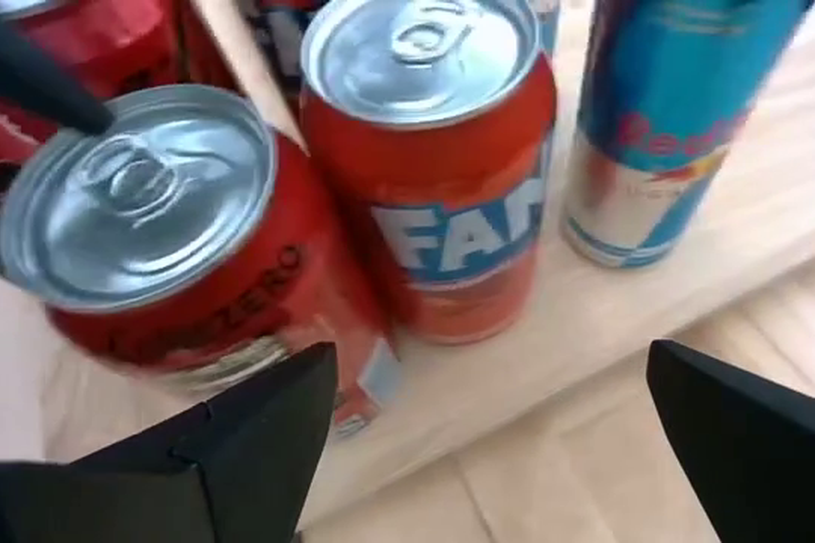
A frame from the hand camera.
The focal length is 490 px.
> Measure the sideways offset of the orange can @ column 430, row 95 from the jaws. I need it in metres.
0.015 metres to the left.
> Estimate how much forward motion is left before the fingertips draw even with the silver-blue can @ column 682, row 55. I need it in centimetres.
About 3.8 centimetres.
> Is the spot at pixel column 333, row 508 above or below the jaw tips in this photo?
Below.
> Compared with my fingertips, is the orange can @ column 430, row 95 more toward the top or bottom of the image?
Top.
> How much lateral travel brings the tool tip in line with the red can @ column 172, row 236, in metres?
0.062 metres to the left.
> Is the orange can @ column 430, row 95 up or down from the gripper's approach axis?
Up.
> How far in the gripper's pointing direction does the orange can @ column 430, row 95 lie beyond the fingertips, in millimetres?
About 17 millimetres.
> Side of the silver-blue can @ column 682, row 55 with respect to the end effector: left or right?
Right.
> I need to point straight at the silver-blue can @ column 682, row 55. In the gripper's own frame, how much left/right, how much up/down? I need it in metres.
0.048 metres to the right / 0.065 metres up.
